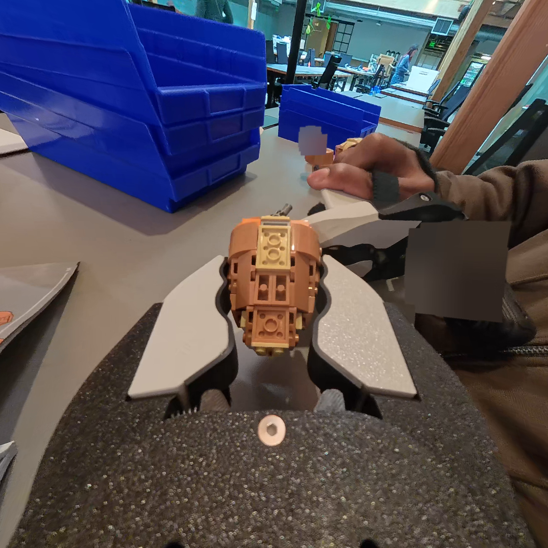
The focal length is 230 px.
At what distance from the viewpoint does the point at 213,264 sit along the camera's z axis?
0.379 feet

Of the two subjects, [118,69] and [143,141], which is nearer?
[118,69]

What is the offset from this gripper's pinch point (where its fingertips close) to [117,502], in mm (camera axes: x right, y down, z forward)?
(-27, 49, -104)

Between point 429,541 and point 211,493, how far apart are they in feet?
0.119

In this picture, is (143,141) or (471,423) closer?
(471,423)

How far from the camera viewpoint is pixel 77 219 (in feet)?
0.840

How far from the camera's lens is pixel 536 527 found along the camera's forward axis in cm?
10.7

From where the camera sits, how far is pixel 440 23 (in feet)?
15.423

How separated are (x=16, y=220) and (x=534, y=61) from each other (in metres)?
1.838

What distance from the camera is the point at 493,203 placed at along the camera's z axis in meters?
0.256

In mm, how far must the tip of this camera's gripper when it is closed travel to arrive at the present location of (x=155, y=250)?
160

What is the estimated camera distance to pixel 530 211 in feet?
0.824

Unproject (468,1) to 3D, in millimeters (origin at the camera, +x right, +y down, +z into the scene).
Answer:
(3668, -5130, 4329)

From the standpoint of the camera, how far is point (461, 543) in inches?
1.43

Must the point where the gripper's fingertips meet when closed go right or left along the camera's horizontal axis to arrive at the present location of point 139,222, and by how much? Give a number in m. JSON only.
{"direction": "left", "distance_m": 0.157}

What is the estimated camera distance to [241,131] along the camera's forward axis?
12.46 inches

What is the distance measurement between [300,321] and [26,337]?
0.195m

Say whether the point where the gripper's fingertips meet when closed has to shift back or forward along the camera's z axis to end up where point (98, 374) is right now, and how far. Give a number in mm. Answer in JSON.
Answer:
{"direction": "back", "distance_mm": 79}

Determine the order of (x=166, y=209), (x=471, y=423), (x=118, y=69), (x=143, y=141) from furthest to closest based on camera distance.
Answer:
1. (x=166, y=209)
2. (x=143, y=141)
3. (x=118, y=69)
4. (x=471, y=423)

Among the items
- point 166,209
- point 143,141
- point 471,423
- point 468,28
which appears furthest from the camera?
point 468,28

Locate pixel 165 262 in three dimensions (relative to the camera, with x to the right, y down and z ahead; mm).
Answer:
(-110, -12, 233)

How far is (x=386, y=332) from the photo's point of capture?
0.078 metres

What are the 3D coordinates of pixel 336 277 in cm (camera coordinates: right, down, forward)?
(2.9, 0.2, 10.5)

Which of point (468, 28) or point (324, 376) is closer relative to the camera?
point (324, 376)

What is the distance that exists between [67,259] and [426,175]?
326mm

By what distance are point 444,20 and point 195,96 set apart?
7524mm

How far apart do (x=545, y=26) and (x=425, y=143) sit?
0.973 m
